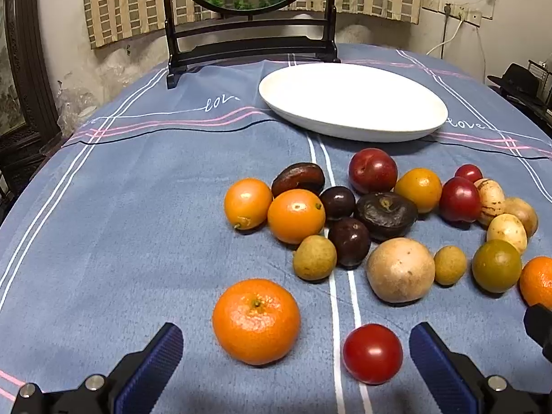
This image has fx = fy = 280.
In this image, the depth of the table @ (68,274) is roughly 6.9 in.
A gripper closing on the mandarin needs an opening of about 1.7 in.
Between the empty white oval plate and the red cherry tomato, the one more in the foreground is the red cherry tomato.
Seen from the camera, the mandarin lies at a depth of 4.9 in.
